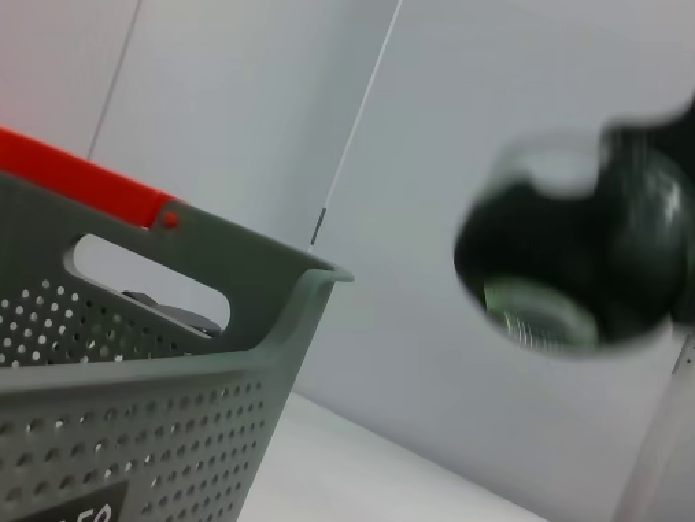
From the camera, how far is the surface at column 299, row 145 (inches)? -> 32.8 inches
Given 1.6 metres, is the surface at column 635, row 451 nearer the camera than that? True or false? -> true
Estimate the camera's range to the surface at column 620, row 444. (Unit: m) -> 0.826 metres
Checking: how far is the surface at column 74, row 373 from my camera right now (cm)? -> 22.3 centimetres
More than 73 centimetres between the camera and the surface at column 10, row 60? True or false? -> false
